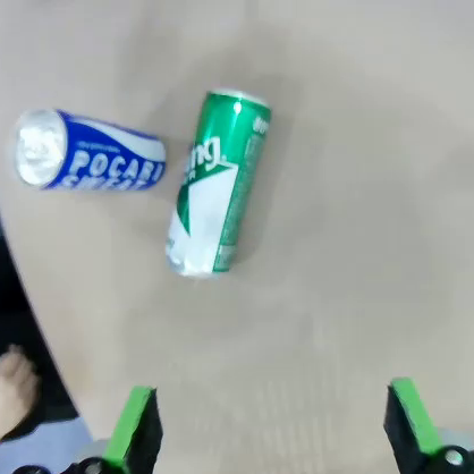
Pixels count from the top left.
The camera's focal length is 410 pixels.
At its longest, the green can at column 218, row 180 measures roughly 13.5 cm.
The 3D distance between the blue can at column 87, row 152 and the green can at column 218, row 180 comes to 9.1 cm.
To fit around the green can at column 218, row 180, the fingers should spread 4.7 cm.
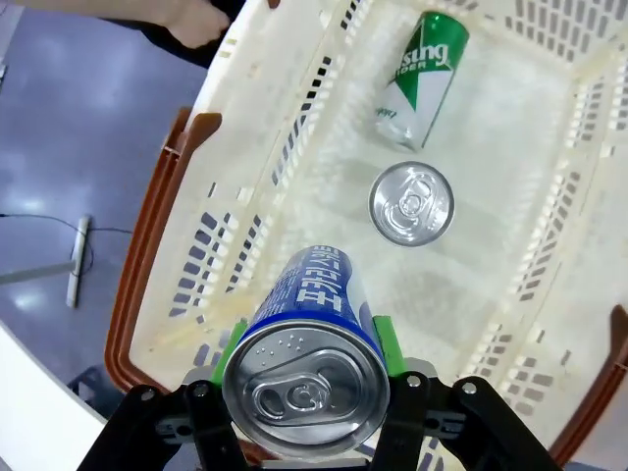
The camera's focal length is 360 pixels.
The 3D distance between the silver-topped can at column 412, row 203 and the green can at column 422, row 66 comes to 14.5 cm.
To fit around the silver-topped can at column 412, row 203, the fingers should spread 5.1 cm.
